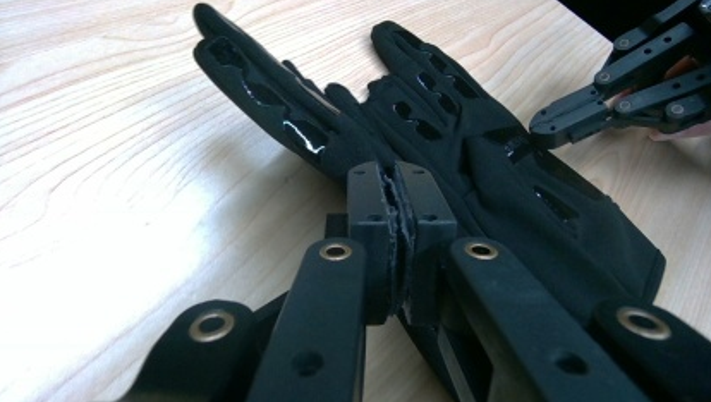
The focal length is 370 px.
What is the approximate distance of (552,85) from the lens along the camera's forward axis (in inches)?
11.56

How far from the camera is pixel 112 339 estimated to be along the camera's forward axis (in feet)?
0.43

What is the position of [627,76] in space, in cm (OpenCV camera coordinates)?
(15.3, -7.0, 20.6)

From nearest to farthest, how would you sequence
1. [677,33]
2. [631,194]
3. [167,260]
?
[167,260] → [677,33] → [631,194]

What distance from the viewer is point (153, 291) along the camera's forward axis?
14.3cm

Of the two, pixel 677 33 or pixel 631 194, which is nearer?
pixel 677 33

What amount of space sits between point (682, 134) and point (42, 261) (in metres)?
0.33

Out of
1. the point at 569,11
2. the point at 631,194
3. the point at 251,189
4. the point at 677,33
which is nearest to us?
the point at 251,189

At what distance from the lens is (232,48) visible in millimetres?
130

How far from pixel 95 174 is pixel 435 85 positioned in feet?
0.61

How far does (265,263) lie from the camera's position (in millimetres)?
159

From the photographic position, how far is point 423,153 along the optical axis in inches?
7.89

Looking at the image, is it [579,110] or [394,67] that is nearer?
[579,110]

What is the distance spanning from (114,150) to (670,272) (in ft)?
1.02

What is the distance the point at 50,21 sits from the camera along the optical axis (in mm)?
188

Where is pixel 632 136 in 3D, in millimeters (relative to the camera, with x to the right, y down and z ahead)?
(215, -50, 284)

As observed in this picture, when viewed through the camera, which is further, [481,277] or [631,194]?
[631,194]

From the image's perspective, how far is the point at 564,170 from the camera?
22.3 centimetres

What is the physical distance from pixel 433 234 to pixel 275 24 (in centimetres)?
20.4

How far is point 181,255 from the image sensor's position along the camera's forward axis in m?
0.15

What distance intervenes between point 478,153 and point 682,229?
16.4 cm

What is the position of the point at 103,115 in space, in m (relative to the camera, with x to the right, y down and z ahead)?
(-0.116, -0.039, 0.171)

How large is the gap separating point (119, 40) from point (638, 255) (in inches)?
12.04
